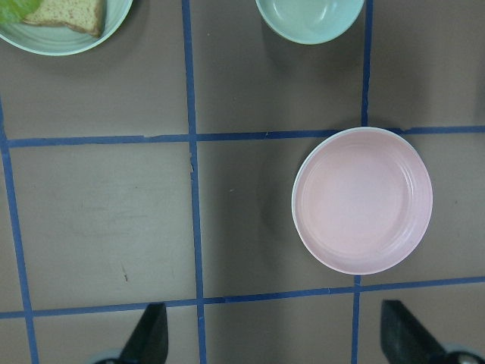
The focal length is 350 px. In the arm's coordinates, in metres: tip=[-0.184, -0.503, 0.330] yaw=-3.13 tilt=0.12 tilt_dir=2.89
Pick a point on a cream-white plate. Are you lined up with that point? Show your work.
Cream-white plate: at (48, 41)
Spot straight below the gripper: (227, 190)
Offset right in the image ≈ -0.214 m
Offset up in the image ≈ 0.195 m
Image right, in the arm's axes = (cos(yaw), sin(yaw)) = (cos(-3.13), sin(-3.13)) = (-1.000, -0.012)
Image up, in the arm's axes = (-sin(yaw), cos(yaw)) = (0.012, -1.000)
Move = offset right * image right + offset up * image up = -0.214 * (-1.000, -0.012) + 0.195 * (0.012, -1.000) = (0.216, -0.192) m
Goal = tip + move = (-0.184, -0.503) + (0.216, -0.192) = (0.032, -0.695) m
Length of the move = sqrt(0.216^2 + (-0.192)^2) = 0.289 m
Lined up (within 0.02 m)? 0.289 >= 0.02, so no
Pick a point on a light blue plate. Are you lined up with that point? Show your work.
Light blue plate: at (305, 22)
Spot straight below the gripper: (227, 190)
Offset right in the image ≈ 0.108 m
Offset up in the image ≈ 0.221 m
Image right, in the arm's axes = (cos(yaw), sin(yaw)) = (cos(-3.13), sin(-3.13)) = (-1.000, -0.012)
Image up, in the arm's axes = (-sin(yaw), cos(yaw)) = (0.012, -1.000)
Move = offset right * image right + offset up * image up = 0.108 * (-1.000, -0.012) + 0.221 * (0.012, -1.000) = (-0.105, -0.222) m
Goal = tip + move = (-0.184, -0.503) + (-0.105, -0.222) = (-0.289, -0.725) m
Length of the move = sqrt((-0.105)^2 + (-0.222)^2) = 0.246 m
Lined up (within 0.02 m)? 0.246 >= 0.02, so no
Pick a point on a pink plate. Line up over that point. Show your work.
Pink plate: at (362, 196)
Spot straight below the gripper: (227, 190)
Offset right in the image ≈ 0.196 m
Offset up in the image ≈ -0.016 m
Image right, in the arm's axes = (cos(yaw), sin(yaw)) = (cos(-3.13), sin(-3.13)) = (-1.000, -0.012)
Image up, in the arm's axes = (-sin(yaw), cos(yaw)) = (0.012, -1.000)
Move = offset right * image right + offset up * image up = 0.196 * (-1.000, -0.012) + (-0.016) * (0.012, -1.000) = (-0.196, 0.014) m
Goal = tip + move = (-0.184, -0.503) + (-0.196, 0.014) = (-0.380, -0.489) m
Length of the move = sqrt((-0.196)^2 + 0.014^2) = 0.196 m
Lined up before moving (within 0.02 m)? 0.196 >= 0.02, so no
